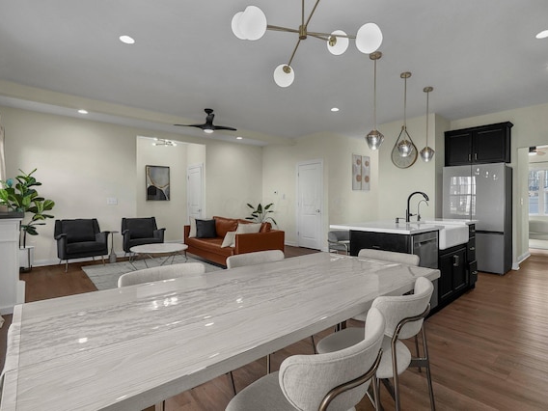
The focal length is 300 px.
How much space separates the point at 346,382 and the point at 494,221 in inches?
197

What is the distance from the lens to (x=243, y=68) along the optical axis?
3.58m

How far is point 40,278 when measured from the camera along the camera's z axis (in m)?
4.62

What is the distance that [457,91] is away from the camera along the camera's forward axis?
412cm

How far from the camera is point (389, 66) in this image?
342cm

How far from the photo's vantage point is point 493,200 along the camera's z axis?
460 centimetres

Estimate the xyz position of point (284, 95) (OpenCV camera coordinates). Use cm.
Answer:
(16, -166, 449)

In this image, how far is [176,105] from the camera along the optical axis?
16.4ft

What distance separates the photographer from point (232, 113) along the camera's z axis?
17.8ft

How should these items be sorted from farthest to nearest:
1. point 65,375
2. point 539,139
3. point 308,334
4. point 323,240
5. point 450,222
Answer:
point 323,240 > point 539,139 > point 450,222 > point 308,334 > point 65,375

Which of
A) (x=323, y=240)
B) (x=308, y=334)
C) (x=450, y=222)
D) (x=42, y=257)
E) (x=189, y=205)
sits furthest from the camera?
(x=189, y=205)

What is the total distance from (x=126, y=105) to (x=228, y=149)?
3.07 metres

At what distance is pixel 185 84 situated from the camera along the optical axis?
408cm

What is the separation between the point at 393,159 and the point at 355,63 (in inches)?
114

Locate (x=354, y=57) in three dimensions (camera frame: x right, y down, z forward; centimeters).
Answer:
(88, -162, 323)

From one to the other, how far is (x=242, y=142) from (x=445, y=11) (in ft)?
19.5

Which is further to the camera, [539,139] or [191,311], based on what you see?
[539,139]

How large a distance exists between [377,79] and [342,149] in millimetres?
3340

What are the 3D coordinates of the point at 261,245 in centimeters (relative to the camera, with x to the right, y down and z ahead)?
(-20, 67, 501)

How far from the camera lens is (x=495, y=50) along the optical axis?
3.02 metres

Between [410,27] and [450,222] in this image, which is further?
[450,222]

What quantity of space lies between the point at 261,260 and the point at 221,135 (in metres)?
5.37

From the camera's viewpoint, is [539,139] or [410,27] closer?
[410,27]
